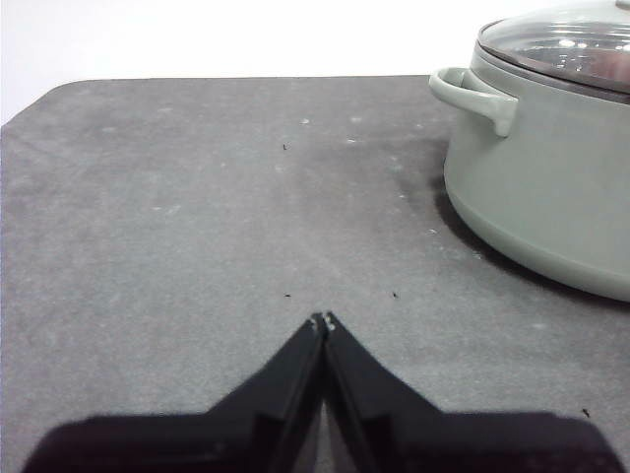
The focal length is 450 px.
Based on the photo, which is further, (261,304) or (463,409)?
(261,304)

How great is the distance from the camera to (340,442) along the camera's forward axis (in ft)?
0.325

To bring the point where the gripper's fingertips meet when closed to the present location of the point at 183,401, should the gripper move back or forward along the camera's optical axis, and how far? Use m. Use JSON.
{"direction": "forward", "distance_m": 0.109}

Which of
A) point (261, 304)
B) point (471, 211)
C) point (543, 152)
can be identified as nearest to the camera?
point (543, 152)

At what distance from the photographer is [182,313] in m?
0.295

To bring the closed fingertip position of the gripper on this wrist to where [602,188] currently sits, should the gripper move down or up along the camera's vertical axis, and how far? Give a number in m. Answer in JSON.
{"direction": "up", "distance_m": 0.054}

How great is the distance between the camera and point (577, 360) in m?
0.266

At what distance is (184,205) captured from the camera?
0.406 meters

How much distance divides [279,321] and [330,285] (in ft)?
0.161

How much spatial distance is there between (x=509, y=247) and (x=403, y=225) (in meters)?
0.096

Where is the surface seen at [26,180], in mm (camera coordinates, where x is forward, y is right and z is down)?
(441, -291, -55)

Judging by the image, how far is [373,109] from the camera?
0.609m

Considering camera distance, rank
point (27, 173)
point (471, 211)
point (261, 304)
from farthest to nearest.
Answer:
point (27, 173), point (471, 211), point (261, 304)

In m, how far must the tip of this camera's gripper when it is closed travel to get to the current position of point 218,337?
0.163

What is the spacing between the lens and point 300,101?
2.083 ft

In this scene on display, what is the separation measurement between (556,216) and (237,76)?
60.6cm

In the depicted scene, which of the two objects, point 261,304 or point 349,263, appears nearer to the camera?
point 261,304

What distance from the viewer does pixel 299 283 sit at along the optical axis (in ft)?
1.053

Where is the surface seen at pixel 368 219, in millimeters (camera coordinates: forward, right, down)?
(391, 41, -16)

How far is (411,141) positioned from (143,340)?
0.374 m

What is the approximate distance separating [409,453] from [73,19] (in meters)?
0.814

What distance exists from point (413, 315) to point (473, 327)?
0.038 metres

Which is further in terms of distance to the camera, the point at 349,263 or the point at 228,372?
the point at 349,263

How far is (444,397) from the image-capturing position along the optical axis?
0.805ft

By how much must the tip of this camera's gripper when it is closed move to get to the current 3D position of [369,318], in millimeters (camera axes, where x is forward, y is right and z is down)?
(161, 31, 27)

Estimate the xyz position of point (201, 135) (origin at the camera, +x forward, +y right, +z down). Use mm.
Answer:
(537, -145, -122)

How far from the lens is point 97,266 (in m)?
0.333
